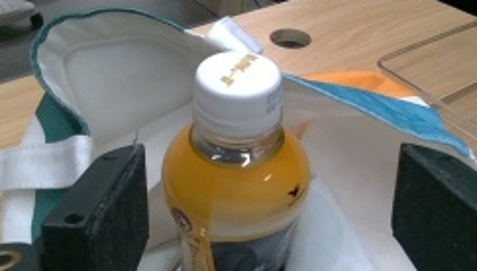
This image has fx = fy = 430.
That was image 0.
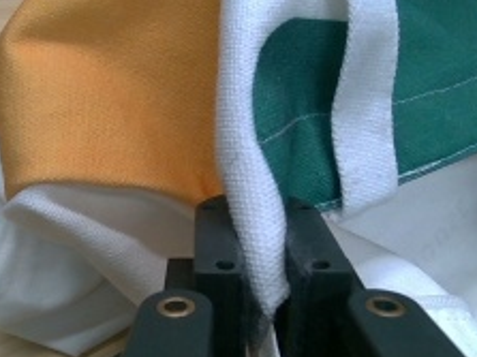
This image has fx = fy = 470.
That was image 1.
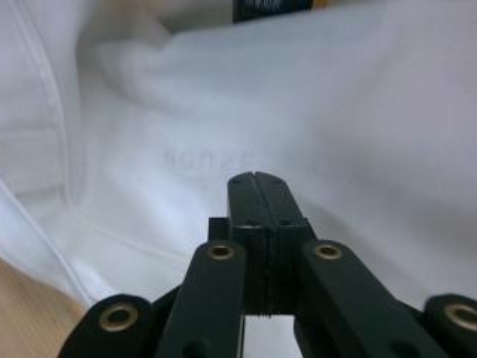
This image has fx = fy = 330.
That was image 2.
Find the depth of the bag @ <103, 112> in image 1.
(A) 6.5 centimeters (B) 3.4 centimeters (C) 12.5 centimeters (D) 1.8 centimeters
C
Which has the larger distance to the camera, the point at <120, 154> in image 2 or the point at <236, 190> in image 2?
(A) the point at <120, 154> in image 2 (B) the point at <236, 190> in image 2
A
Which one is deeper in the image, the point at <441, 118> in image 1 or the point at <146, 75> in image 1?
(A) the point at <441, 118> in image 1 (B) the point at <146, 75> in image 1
A
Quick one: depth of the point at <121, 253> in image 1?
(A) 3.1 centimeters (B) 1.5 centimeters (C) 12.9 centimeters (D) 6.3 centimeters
C
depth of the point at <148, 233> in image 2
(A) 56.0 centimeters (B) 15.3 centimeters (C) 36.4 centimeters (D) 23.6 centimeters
B
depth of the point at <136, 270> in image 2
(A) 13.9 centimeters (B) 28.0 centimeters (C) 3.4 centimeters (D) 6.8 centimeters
A
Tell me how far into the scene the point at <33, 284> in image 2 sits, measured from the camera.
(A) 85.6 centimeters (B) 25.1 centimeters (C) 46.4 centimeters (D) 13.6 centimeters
D
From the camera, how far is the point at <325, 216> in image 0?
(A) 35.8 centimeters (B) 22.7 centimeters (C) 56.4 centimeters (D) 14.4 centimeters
B
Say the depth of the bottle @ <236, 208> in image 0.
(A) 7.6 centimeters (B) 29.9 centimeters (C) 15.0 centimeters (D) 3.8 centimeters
C
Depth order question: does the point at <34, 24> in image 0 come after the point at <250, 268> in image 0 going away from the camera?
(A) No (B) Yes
B
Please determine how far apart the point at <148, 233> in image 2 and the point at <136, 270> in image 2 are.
2.0 centimeters
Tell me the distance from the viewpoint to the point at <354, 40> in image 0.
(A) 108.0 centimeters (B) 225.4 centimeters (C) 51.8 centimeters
C
